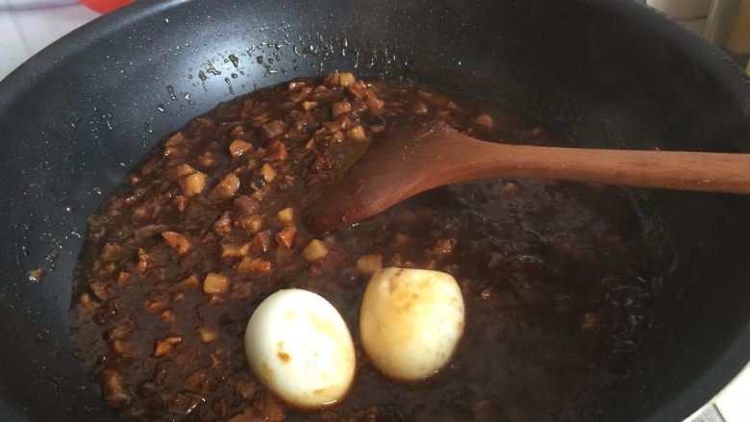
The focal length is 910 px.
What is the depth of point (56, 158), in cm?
42.7
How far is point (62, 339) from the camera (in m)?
0.397
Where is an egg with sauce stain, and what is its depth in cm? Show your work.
Location: (301, 349)
Opposite edges: (267, 297), (335, 403)
Size in pixels = √((335 - 267)² + (403 - 297)²) = 126 px
Physical size ≈ 5.1 cm
Depth = focal length × physical size / size in pixels = 910 × 5.1 / 126 = 36.8 cm
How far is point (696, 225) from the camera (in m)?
0.397
